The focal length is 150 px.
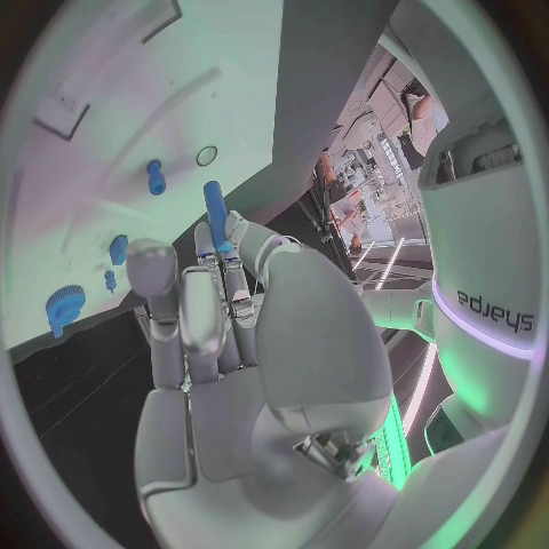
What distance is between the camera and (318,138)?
0.24 meters

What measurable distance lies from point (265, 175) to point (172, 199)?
172 mm

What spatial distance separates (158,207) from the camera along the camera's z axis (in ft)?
0.44

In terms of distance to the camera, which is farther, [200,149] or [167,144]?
[200,149]

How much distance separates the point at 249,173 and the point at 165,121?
0.16 metres

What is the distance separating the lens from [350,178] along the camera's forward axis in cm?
302.9

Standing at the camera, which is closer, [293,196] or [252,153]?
[252,153]

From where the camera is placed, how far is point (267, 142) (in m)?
0.17

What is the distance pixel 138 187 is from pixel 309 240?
65.8cm

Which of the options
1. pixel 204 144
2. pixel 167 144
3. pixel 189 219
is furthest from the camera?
pixel 189 219

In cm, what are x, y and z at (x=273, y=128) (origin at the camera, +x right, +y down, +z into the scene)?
(0.6, -14.2, 15.6)

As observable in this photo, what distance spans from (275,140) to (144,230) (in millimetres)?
189

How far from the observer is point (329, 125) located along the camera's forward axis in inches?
8.38

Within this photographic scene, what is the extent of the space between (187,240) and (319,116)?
283mm

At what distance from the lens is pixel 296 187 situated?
45.5cm

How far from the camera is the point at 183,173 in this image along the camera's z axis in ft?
0.40

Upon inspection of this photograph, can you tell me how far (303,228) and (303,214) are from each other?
5.3 cm

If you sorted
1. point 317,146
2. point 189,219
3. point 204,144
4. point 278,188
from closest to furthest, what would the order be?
1. point 204,144
2. point 189,219
3. point 317,146
4. point 278,188

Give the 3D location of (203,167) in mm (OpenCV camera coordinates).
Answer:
(-68, -88, 136)

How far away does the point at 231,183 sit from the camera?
0.21 metres

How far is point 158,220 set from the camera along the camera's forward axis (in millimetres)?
151

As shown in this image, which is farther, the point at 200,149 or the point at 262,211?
the point at 262,211

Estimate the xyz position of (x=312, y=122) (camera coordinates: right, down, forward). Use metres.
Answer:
(0.067, -0.184, 0.186)
